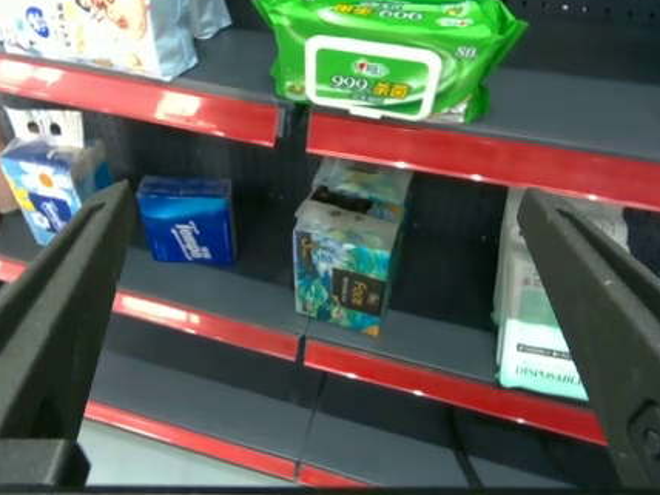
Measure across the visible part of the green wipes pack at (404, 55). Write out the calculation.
Physical size ≈ 18.4 cm
Endpoints: (279, 46), (498, 62)
Size in the image = √((498 − 279)² + (62 − 46)²) = 220 px
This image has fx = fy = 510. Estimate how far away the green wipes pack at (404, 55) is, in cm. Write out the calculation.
Depth = focal length × physical size ÷ size in the image = 510 × 18.4 ÷ 220 = 42.7 cm
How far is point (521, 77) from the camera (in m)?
0.534
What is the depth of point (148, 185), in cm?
79.5
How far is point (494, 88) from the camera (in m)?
0.515
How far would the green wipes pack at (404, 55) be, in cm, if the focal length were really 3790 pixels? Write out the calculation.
Depth = focal length × physical size ÷ size in the image = 3790 × 18.4 ÷ 220 = 317.0 cm
